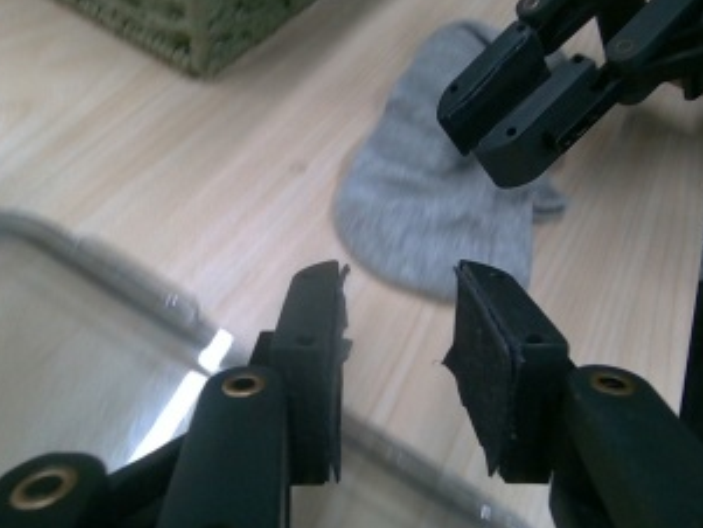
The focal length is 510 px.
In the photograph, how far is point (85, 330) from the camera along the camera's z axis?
0.133 meters

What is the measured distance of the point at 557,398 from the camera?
0.066 meters

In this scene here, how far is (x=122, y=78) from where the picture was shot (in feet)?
0.613

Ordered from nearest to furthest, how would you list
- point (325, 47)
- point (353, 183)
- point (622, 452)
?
point (622, 452) → point (353, 183) → point (325, 47)

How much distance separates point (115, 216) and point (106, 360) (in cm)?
4.8

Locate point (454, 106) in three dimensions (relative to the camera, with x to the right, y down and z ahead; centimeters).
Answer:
(3.3, -5.1, 16.4)

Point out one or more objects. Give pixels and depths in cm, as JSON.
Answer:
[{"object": "sock", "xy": [428, 213], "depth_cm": 16.6}]

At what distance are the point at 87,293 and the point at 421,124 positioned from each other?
0.391ft

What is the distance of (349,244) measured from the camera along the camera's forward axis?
0.553 ft

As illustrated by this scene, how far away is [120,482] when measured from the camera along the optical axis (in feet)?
0.203

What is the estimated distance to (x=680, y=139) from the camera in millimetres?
245

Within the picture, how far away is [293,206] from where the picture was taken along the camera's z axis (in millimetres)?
172

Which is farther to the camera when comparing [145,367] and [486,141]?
[486,141]

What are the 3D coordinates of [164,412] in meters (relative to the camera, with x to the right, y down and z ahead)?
(-0.047, 0.038, 0.127)

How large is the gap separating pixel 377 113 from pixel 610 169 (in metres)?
0.105

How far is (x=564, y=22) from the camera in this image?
168 mm

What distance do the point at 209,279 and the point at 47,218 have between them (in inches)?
2.02
